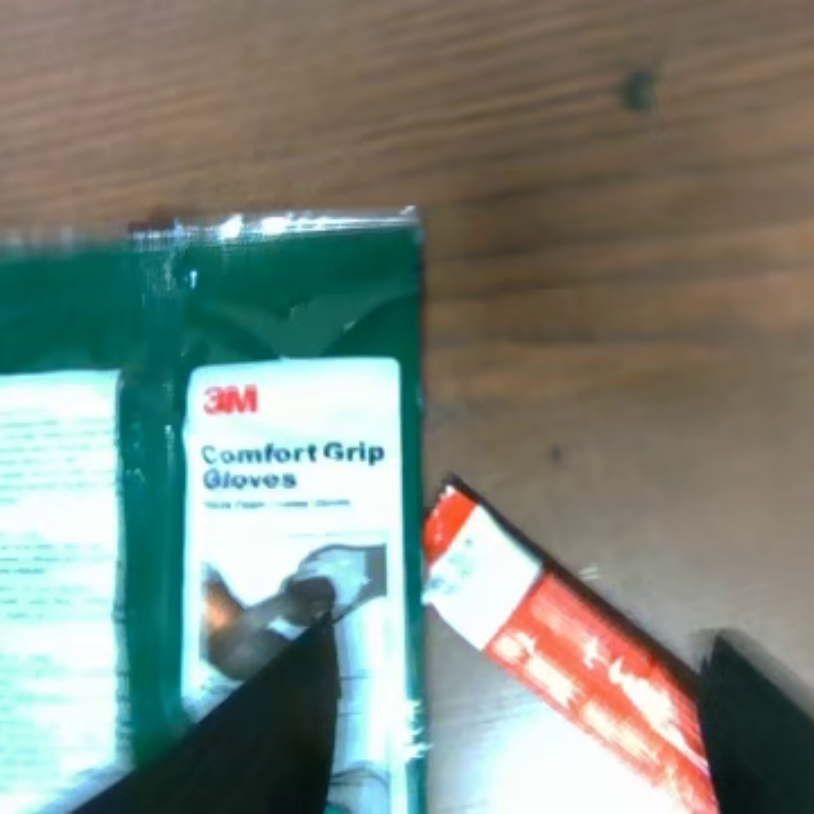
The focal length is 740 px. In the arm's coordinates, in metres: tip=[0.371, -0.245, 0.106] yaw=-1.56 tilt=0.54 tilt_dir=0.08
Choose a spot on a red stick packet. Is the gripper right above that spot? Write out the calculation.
Red stick packet: at (518, 609)
Spot straight below the gripper: (525, 559)
Gap right in the image ≈ -0.002 m
Gap up in the image ≈ -0.014 m
Image right, in the arm's axes = (cos(yaw), sin(yaw)) = (cos(-1.56), sin(-1.56)) = (0.011, -1.000)
Image up, in the arm's axes = (-sin(yaw), cos(yaw)) = (1.000, 0.011)
Move = gap right · image right + gap up · image up = -0.002 · (0.011, -1.000) + (-0.014) · (1.000, 0.011) = (-0.014, 0.002) m
New position = tip + move = (0.371, -0.245) + (-0.014, 0.002) = (0.357, -0.243) m
Length of the move = √((-0.014)² + 0.002²) = 0.014 m
Lined up (within 0.02 m)? 0.014 < 0.02, so yes
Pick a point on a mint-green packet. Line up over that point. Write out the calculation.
Mint-green packet: at (193, 394)
Spot straight below the gripper: (525, 559)
Gap right in the image ≈ -0.095 m
Gap up in the image ≈ 0.046 m
Image right, in the arm's axes = (cos(yaw), sin(yaw)) = (cos(-1.56), sin(-1.56)) = (0.011, -1.000)
Image up, in the arm's axes = (-sin(yaw), cos(yaw)) = (1.000, 0.011)
Move = gap right · image right + gap up · image up = -0.095 · (0.011, -1.000) + 0.046 · (1.000, 0.011) = (0.045, 0.096) m
New position = tip + move = (0.371, -0.245) + (0.045, 0.096) = (0.416, -0.149) m
Length of the move = √(0.045² + 0.096²) = 0.106 m
Lined up before moving (within 0.02 m)? 0.106 ≥ 0.02, so no
